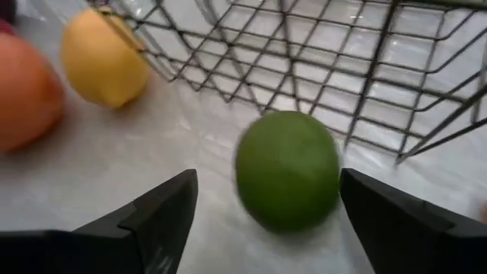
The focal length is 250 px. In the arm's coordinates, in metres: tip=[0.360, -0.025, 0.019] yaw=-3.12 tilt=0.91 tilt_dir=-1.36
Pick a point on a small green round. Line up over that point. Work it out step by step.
Small green round: pixel (288, 179)
Going straight down, the gripper lands at: (270, 180)
Offset right in the image ~ 0.009 m
Offset up in the image ~ -0.003 m
Image right, in the arm's axes = (cos(yaw), sin(yaw)) = (cos(-3.12), sin(-3.12)) = (-1.000, -0.022)
Image up, in the arm's axes = (-sin(yaw), cos(yaw)) = (0.022, -1.000)
Move = offset right * image right + offset up * image up = 0.009 * (-1.000, -0.022) + (-0.003) * (0.022, -1.000) = (-0.009, 0.003) m
New position = tip + move = (0.360, -0.025) + (-0.009, 0.003) = (0.351, -0.022) m
Length of the move = sqrt((-0.009)**2 + 0.003**2) = 0.009 m
Already lined up (within 0.02 m)? 0.009 < 0.02, so yes
